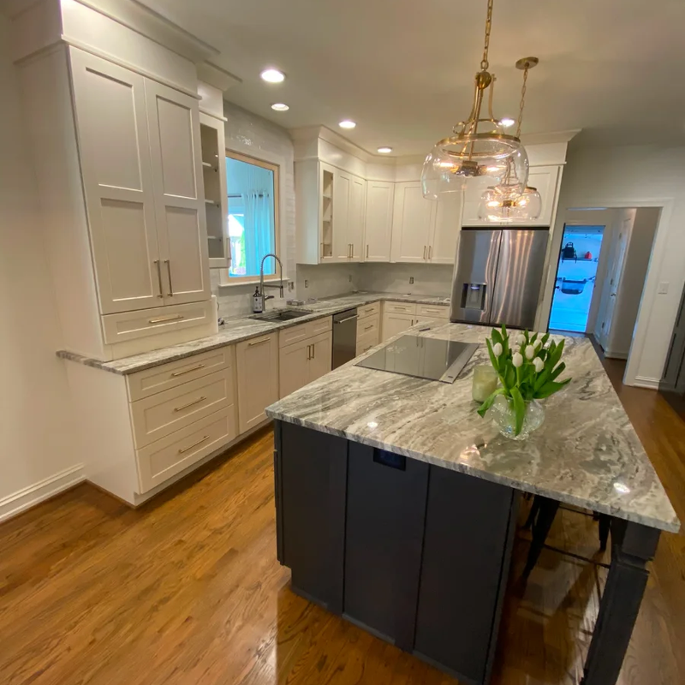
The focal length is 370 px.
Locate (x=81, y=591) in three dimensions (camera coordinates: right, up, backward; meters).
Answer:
(-1.18, -1.13, -1.67)

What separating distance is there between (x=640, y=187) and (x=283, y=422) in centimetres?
460

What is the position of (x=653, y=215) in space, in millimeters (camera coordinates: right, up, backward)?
(4171, 1704, -4930)

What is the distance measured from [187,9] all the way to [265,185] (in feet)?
5.67

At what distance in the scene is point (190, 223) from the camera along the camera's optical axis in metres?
2.31

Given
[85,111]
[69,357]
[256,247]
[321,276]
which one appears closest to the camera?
[85,111]

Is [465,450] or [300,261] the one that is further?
[300,261]

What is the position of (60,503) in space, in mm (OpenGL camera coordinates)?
(-1709, -973, -2229)

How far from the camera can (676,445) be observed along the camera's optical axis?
9.95ft

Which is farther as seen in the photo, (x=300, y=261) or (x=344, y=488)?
(x=300, y=261)

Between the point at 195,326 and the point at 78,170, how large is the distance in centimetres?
104

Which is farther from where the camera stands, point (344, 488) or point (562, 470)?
point (344, 488)

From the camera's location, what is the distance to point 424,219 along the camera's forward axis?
4613 millimetres

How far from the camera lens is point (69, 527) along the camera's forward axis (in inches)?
80.1

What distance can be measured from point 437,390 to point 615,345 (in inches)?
204

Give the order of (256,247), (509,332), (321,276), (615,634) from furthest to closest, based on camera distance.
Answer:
(321,276)
(256,247)
(509,332)
(615,634)

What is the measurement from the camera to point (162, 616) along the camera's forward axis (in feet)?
5.10

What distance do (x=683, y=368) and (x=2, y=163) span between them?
5889 millimetres

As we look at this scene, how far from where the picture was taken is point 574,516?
2.21 meters

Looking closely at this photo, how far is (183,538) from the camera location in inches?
77.7

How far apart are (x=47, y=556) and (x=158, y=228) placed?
5.91ft

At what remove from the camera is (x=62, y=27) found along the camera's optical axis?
1.62 metres

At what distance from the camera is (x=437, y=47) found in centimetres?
207
